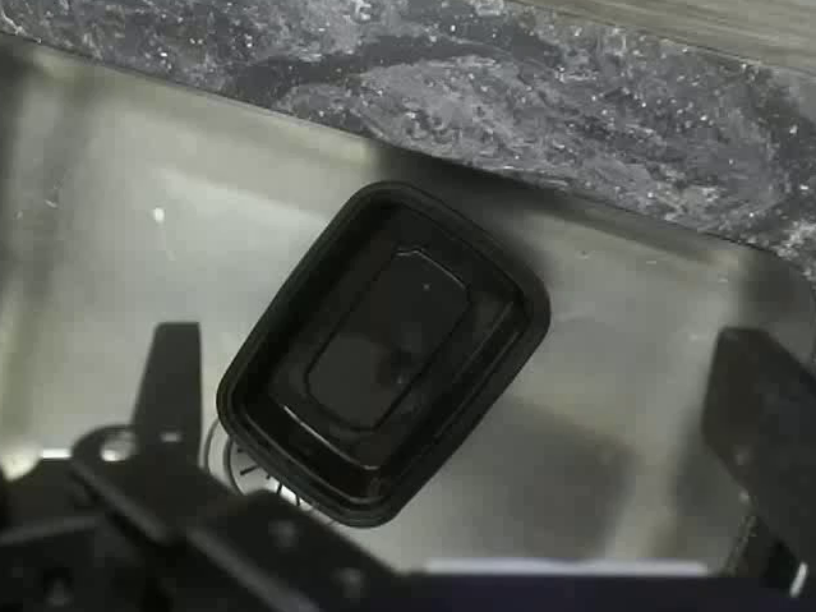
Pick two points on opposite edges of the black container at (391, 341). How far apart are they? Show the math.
Real span ≈ 16.3 cm
Edges: (285, 283), (476, 426)
Span in the image = √((476 − 285)² + (426 − 283)²) = 239 px
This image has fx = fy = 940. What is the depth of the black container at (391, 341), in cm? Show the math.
Distance from the camera = focal length × real span / span in the image = 940 × 16.3 / 239 = 64.1 cm
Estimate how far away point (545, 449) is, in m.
0.66
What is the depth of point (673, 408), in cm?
63.3
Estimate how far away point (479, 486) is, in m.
0.68
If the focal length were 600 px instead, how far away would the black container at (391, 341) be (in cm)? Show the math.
Distance from the camera = focal length × real span / span in the image = 600 × 16.3 / 239 = 40.9 cm
